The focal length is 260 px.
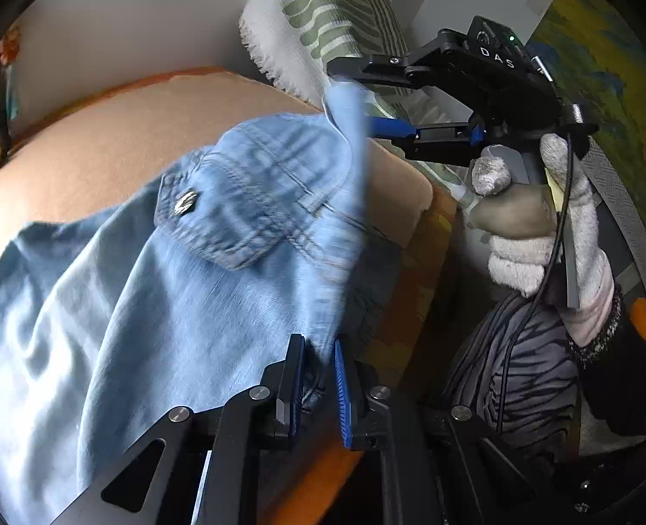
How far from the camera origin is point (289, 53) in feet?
1.346

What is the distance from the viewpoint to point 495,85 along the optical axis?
9.4cm

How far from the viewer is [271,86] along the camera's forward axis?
1.441 feet

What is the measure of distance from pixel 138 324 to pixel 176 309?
24mm

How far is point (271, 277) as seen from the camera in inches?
5.12

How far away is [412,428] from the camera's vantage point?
0.057 metres

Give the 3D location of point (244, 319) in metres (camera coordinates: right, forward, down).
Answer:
(-0.039, 0.123, 0.028)

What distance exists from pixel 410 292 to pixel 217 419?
203 mm

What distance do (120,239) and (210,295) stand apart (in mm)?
71

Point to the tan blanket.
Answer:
[101, 131]

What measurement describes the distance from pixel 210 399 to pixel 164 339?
39 millimetres

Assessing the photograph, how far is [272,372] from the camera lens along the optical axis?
0.284ft

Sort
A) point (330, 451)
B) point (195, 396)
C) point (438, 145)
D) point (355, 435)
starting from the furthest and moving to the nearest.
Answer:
point (438, 145)
point (330, 451)
point (195, 396)
point (355, 435)

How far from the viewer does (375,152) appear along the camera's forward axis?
387 millimetres

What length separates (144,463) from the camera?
4.1 centimetres

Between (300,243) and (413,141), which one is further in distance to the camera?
(413,141)

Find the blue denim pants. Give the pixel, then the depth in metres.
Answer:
[161, 289], 0.120 metres

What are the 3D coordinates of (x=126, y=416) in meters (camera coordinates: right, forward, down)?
(-0.103, 0.091, 0.079)

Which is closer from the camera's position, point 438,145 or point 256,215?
point 256,215
